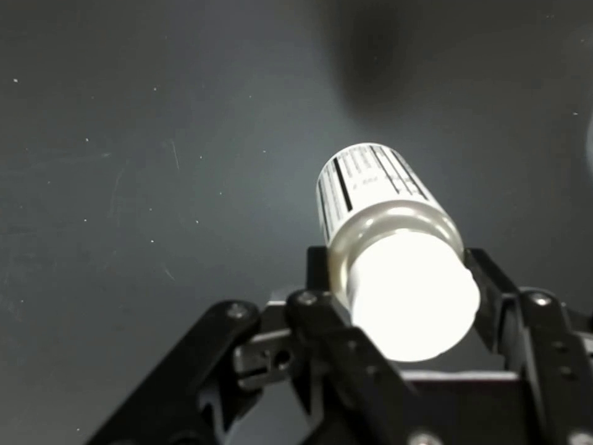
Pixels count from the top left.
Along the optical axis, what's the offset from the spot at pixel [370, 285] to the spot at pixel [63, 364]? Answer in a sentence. I'd say 12.9 in.
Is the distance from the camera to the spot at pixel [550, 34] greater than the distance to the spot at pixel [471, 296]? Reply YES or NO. YES
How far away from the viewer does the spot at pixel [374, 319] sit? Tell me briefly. About 5.6 in from the camera.
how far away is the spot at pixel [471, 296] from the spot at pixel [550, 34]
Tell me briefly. roughly 9.1 in
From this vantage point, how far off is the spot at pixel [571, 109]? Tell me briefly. About 12.0 in.
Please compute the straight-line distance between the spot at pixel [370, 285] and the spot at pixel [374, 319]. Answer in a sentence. I'd say 0.4 in.
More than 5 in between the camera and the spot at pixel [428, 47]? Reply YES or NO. YES
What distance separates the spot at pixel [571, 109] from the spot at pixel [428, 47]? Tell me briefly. Approximately 4.3 in.
